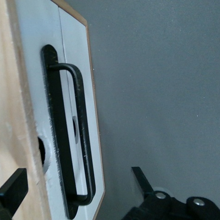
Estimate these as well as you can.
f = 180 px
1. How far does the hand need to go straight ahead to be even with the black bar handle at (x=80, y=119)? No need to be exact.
1 inch
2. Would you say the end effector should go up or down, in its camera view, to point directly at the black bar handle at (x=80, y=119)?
Up
